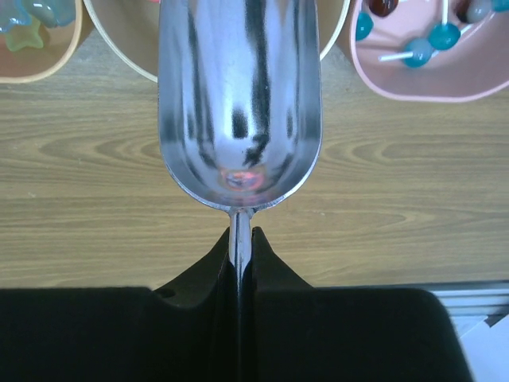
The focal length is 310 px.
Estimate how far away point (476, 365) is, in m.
0.481
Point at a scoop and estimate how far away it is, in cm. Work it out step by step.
Location: (241, 95)
Opposite edges: (172, 176), (308, 176)
Size in the image = 308 − 172 = 136 px
True size ≈ 4.7 cm
Distance = focal length × true size / size in the image = 310 × 4.7 / 136 = 10.7 cm
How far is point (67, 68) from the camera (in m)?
0.171
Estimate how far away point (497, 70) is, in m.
0.158
